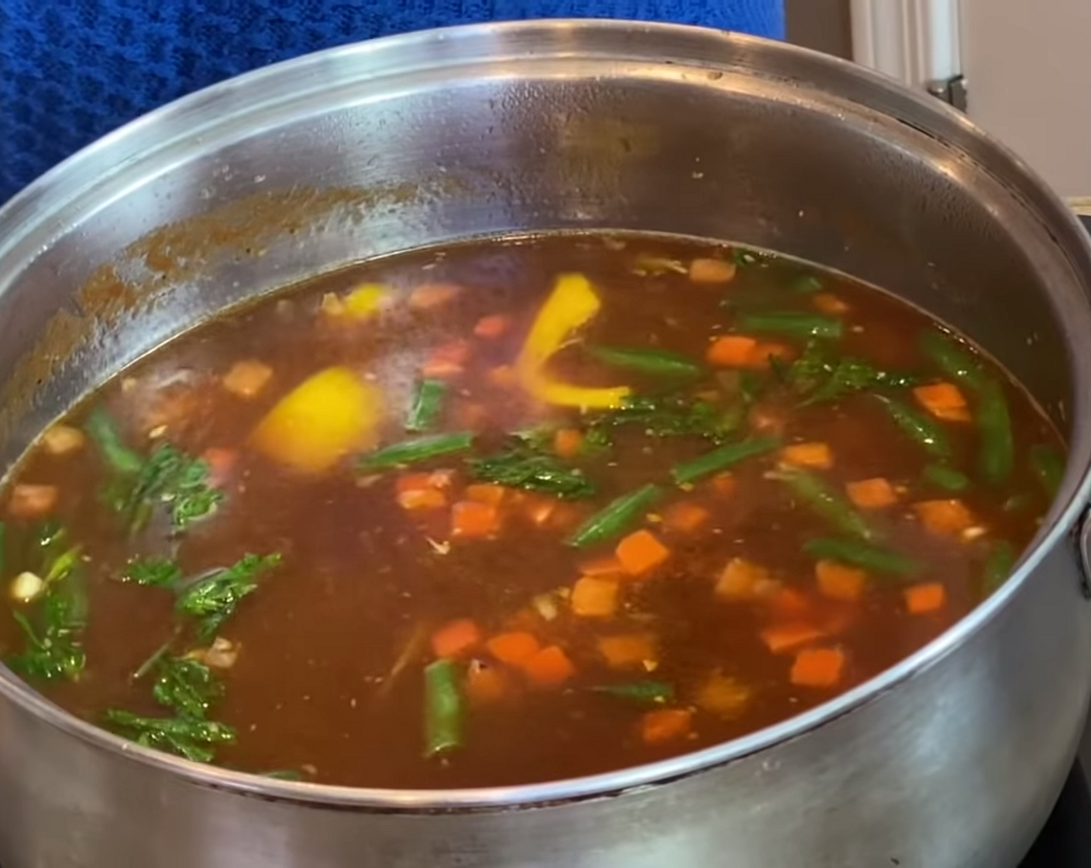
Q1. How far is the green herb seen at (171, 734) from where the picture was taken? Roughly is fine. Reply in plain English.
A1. About 567 millimeters from the camera.

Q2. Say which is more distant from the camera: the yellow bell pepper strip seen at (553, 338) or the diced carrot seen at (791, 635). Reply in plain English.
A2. The yellow bell pepper strip is the more distant one.

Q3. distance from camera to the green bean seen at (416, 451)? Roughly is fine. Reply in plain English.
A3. Roughly 648 millimeters.

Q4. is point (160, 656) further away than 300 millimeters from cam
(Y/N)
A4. Y

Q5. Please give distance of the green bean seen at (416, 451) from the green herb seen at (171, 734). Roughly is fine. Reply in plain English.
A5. Close to 116 millimeters.

